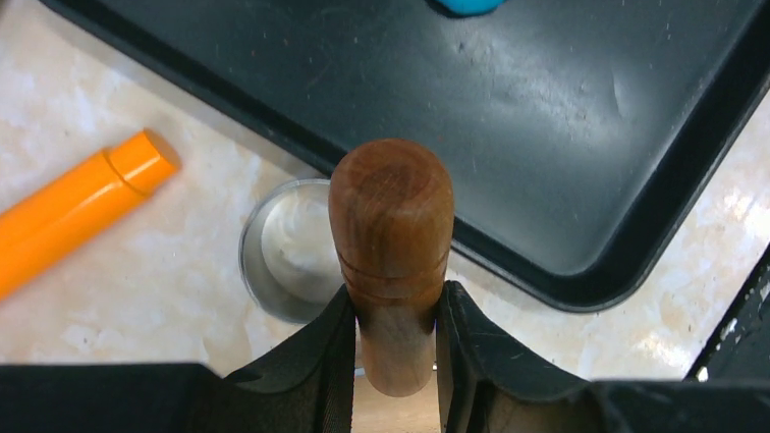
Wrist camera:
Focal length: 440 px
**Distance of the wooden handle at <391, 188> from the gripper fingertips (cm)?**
approx 6.7 cm

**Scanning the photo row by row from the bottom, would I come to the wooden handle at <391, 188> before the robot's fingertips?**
no

